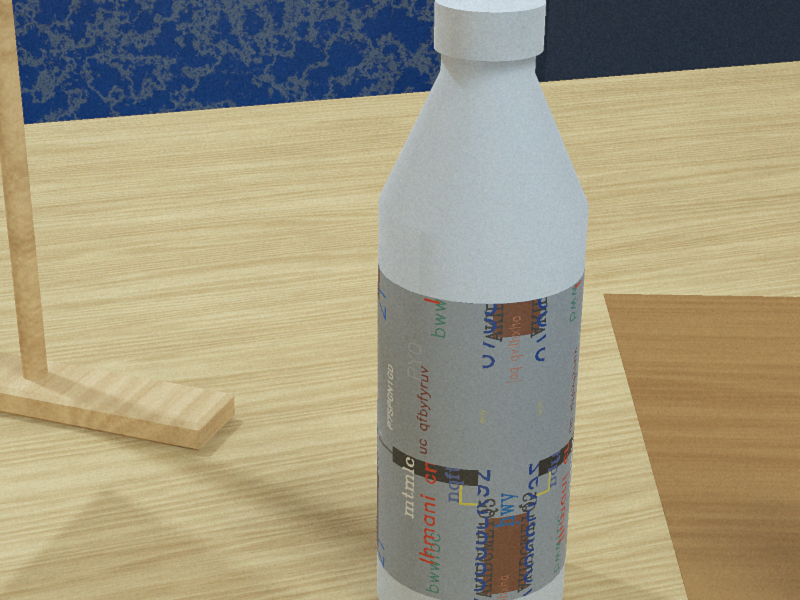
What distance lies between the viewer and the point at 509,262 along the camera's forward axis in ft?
1.281

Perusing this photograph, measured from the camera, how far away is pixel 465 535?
0.424 m

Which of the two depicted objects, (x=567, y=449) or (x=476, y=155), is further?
(x=567, y=449)

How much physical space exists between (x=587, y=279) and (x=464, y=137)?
32.6 cm

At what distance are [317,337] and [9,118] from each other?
174mm

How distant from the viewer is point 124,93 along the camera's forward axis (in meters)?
3.541

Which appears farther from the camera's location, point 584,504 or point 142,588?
point 584,504

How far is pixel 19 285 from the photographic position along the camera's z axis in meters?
0.556

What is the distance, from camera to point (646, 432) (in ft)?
1.844

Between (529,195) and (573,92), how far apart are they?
0.641 metres

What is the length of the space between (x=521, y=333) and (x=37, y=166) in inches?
20.61

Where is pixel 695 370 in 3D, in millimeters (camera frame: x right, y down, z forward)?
(125, 30, 612)

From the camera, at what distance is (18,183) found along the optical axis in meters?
0.540

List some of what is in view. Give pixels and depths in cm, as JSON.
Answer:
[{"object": "bottle", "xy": [479, 323], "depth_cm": 39.7}]

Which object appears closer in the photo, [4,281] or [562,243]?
[562,243]

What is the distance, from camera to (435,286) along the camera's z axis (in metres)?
0.396

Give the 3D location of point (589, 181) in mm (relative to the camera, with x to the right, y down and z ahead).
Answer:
(110, -69, 838)

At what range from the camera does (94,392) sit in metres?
0.564
